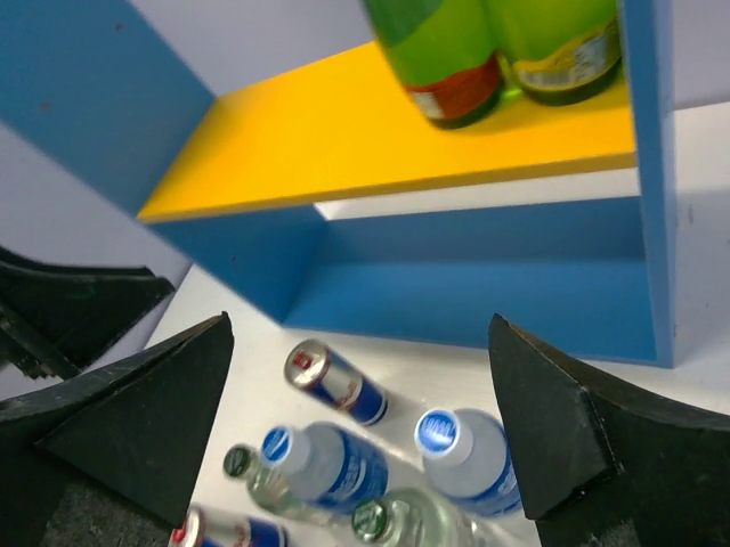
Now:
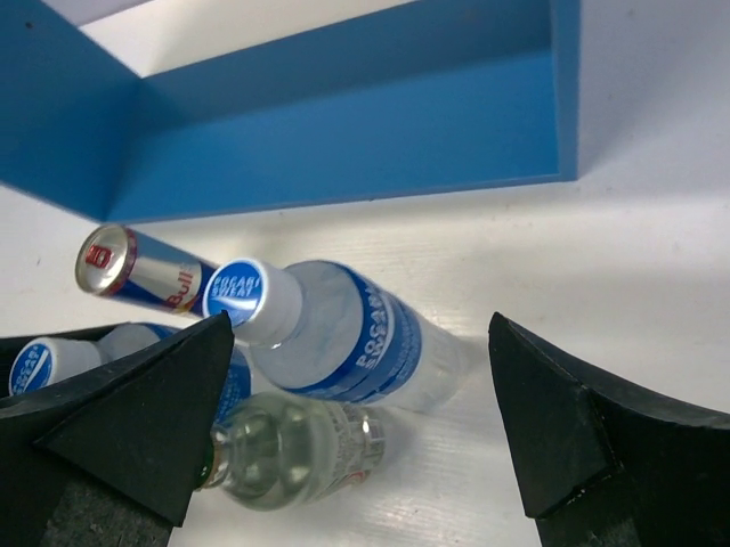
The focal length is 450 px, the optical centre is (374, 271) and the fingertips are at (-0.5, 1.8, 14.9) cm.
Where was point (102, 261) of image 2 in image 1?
[305, 365]
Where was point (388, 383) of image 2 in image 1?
[511, 507]
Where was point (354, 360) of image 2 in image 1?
[496, 486]
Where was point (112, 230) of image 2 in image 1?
[315, 344]
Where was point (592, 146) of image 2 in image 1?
[687, 343]
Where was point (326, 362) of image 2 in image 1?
[478, 485]
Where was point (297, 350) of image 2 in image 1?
[463, 473]
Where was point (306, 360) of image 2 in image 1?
[466, 481]
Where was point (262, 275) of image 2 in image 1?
[457, 423]
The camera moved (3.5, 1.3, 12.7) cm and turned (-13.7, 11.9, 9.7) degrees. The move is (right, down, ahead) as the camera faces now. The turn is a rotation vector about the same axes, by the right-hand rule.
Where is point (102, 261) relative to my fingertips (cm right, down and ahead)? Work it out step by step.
Match in image 1: (305, 365)
Lens distortion: small
With the camera's turn undone = (305, 365) rotated by (13.7, -11.9, -9.7) degrees = (216, 277)
Shift in x = 216 - 102 = 114 px
Pixels from centre = 216 - 374 = -158 px
Depth = (focal length * move right - pixels from centre * move ahead) / shift = (450 * 3.5 - (-158) * 12.7) / 114 = (1575 - (-2006.6)) / 114 = 3581.6 / 114 = 31.4 cm
Right of the camera ~ -19.2 cm
Down from the camera ~ -0.7 cm
Offset = (right, down, depth) - fingertips = (-19.2, -0.7, 31.4) - (-0.5, 1.8, 14.9) = (-18.7, -2.5, 16.5) cm
Between the fingers? no
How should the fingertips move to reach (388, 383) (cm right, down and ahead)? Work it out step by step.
Match in image 1: (511, 507)
Lens distortion: small
With the camera's turn undone = (511, 507) rotated by (13.7, -11.9, -9.7) degrees = (431, 361)
Shift in x = 431 - 388 = 43 px
Pixels from centre = 431 - 374 = 57 px
Depth = (focal length * move right - pixels from centre * move ahead) / shift = (450 * 3.5 - 57 * 12.7) / 43 = (1575 - 723.9) / 43 = 851.1 / 43 = 19.8 cm
Right of the camera = (x - centre x) * depth / focal length = (388 - 374) * 19.8 / 450 = 0.6 cm
Down from the camera = (y - centre y) * depth / focal length = (383 - 271) * 19.8 / 450 = 4.9 cm
Offset = (right, down, depth) - fingertips = (0.6, 4.9, 19.8) - (-0.5, 1.8, 14.9) = (1.1, 3.1, 4.9) cm
Between the fingers? no
